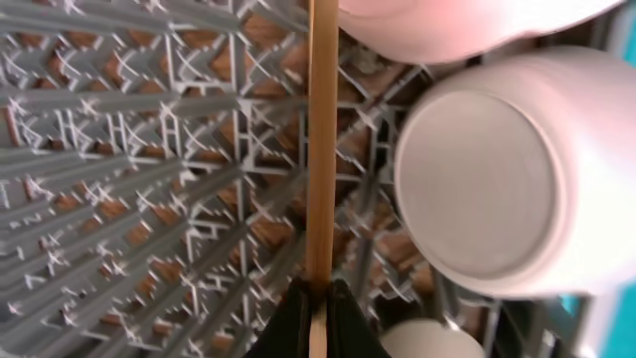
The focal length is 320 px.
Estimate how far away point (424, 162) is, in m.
0.156
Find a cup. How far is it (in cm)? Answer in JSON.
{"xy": [515, 152], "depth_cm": 11.6}
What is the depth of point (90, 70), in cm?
25.7
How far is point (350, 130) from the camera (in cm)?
22.5
